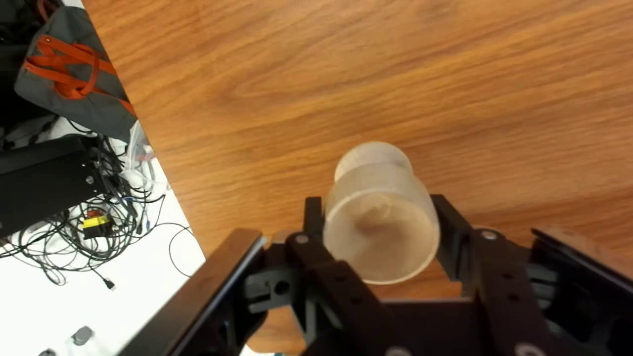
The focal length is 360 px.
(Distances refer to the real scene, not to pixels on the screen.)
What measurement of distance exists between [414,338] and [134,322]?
1578 mm

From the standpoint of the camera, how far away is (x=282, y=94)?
0.22 meters

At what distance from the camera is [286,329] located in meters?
0.29

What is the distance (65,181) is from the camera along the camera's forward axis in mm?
1015

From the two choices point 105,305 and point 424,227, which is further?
point 105,305

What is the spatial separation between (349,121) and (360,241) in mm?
99

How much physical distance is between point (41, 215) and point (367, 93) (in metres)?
1.07

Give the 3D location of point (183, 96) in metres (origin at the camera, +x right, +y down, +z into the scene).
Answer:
(-0.089, -0.055, 0.241)

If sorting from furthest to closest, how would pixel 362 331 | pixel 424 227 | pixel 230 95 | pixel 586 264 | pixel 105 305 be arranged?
pixel 105 305 > pixel 230 95 > pixel 424 227 > pixel 586 264 > pixel 362 331

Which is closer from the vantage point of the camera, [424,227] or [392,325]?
[392,325]

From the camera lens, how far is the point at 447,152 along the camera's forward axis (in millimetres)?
218

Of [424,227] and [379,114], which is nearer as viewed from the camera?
[424,227]

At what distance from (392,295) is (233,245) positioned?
17.9 centimetres

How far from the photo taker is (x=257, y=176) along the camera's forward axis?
249 mm

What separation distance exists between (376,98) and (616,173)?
139 millimetres

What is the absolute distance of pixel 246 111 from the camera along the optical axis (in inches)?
9.21

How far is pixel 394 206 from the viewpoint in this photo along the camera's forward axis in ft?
0.44

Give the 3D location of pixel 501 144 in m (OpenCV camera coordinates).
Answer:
(0.107, -0.020, 0.211)

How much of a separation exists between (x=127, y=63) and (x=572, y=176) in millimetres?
286

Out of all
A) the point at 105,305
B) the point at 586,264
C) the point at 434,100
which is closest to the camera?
the point at 586,264

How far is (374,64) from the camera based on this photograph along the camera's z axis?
8.15 inches

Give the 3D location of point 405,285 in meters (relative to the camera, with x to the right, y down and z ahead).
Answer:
(0.062, 0.075, 0.257)

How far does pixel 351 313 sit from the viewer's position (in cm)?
8.2
